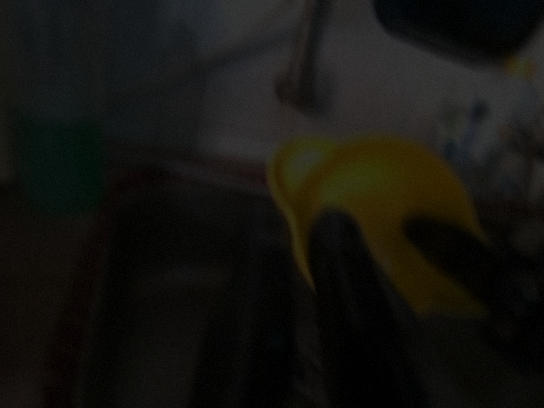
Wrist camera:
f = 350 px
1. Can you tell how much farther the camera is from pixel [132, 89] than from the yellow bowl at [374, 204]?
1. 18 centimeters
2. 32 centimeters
1. 18 centimeters
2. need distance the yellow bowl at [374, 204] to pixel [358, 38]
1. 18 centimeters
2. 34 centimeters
2. 34 centimeters
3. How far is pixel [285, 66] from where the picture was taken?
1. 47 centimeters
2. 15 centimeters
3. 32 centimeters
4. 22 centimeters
1. 47 centimeters
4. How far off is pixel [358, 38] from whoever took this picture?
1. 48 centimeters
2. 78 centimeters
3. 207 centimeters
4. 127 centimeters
1. 48 centimeters
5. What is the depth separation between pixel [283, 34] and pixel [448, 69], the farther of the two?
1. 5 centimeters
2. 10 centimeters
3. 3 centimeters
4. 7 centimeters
2. 10 centimeters
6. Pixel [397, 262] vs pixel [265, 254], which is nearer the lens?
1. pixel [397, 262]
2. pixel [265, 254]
2. pixel [265, 254]
